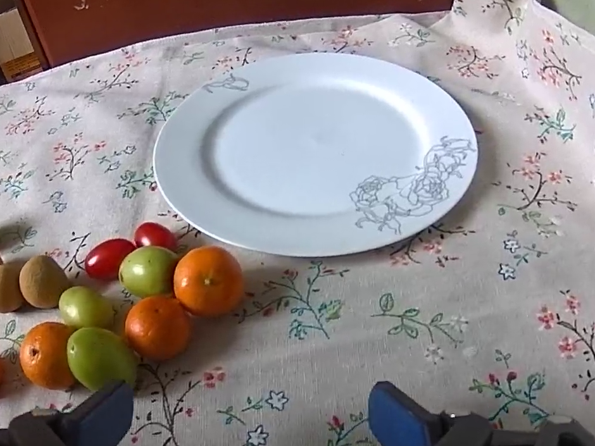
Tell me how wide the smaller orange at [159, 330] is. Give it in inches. Probably around 1.2 in.
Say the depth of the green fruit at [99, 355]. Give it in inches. Its depth is about 7.5 in.
